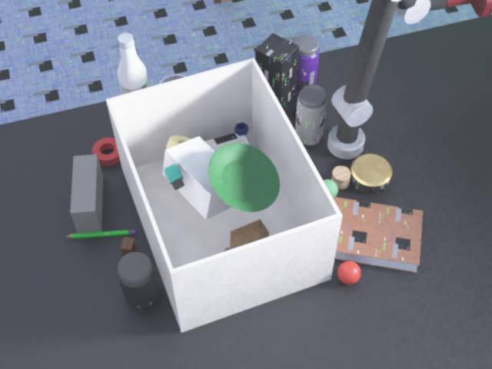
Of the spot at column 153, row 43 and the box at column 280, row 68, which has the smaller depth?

the box at column 280, row 68

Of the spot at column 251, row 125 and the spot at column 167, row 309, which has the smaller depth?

the spot at column 167, row 309

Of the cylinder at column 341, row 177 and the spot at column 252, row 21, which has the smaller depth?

the cylinder at column 341, row 177

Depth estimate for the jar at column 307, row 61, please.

1.56m

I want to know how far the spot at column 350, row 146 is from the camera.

1.54m

